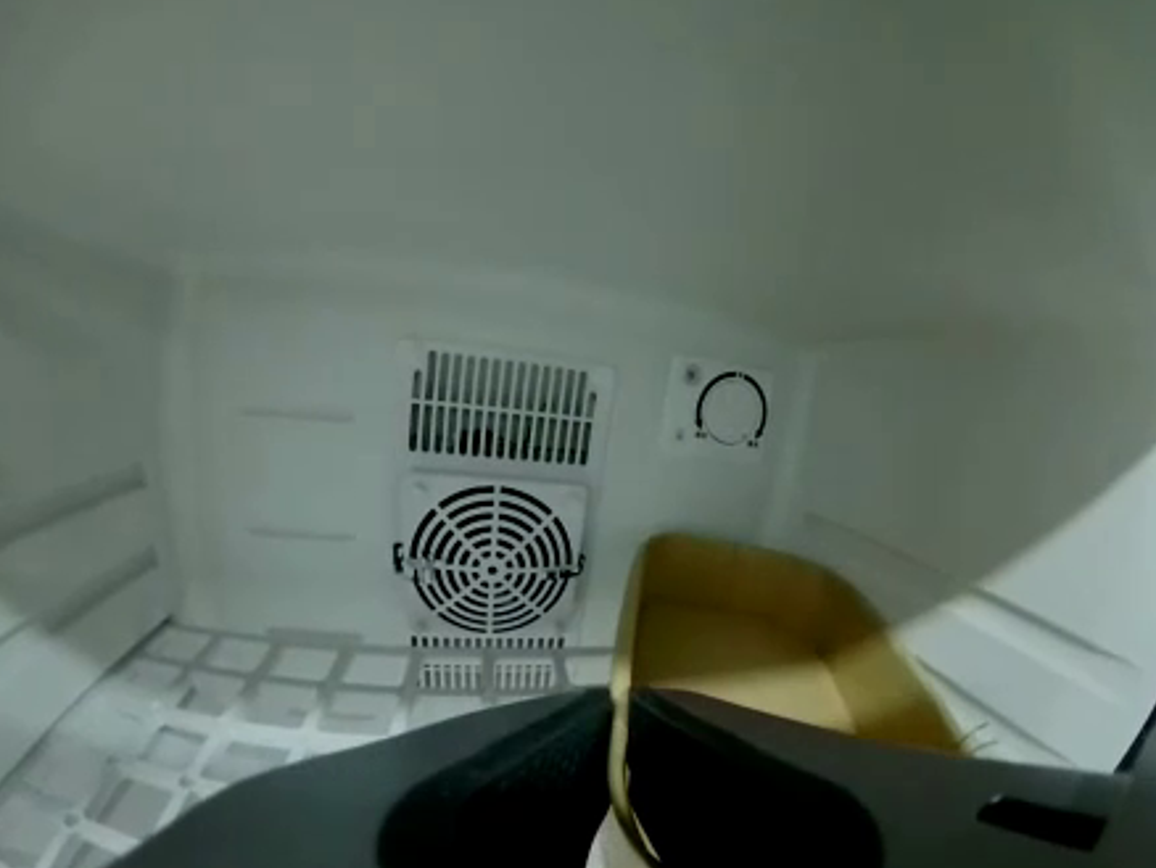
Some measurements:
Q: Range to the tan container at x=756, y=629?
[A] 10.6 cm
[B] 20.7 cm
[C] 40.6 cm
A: [B]
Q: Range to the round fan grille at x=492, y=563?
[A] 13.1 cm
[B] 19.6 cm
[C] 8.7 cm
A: [B]
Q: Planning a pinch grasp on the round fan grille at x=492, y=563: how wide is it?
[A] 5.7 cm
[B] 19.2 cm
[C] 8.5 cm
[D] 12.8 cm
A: [C]
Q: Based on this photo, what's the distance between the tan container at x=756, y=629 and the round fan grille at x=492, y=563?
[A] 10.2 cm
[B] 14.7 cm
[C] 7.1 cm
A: [B]
